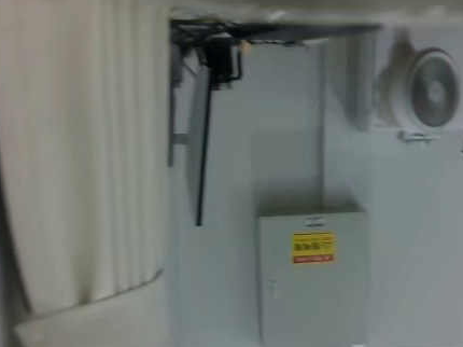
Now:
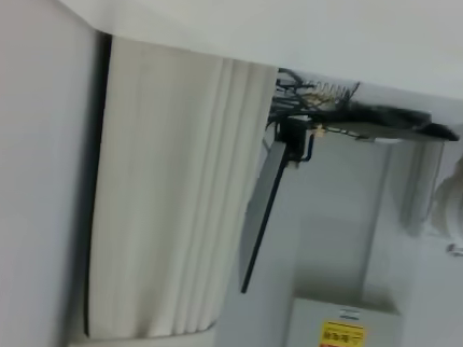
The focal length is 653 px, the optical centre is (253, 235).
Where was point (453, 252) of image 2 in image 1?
[405, 139]
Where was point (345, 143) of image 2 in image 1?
[275, 52]
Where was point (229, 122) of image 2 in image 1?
[124, 63]
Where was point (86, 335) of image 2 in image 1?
[29, 313]
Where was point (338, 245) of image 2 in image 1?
[291, 156]
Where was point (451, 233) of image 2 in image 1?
[400, 121]
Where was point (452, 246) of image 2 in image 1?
[402, 133]
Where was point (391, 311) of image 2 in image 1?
[355, 210]
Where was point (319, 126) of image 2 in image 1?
[243, 41]
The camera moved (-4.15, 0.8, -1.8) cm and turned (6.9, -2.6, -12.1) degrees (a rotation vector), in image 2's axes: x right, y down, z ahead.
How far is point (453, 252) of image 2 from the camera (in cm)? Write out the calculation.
Match in image 1: (405, 139)
Lens distortion: small
Corrected for the turn = (405, 139) rotated by (-6.9, 2.6, 12.1) degrees = (444, 254)
Disparity in x = 444 - 453 = -9 px, too small to triangulate
Depth ≈ 232.5 cm
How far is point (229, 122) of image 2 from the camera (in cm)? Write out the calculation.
Match in image 1: (124, 63)
Lens distortion: small
Corrected for the turn = (124, 63) rotated by (-6.9, 2.6, 12.1) degrees = (187, 126)
Disparity in x = 187 - 229 = -42 px
Pixels from centre = 187 - 253 = -66 px
Depth = (focal length * move right - pixels from centre * move ahead) / disparity = (653 * (-4.15) - (-66) * (-1.8)) / (-42) = (-2709.95 - 118.8) / (-42) = -2828.75 / (-42) = 67.4 cm
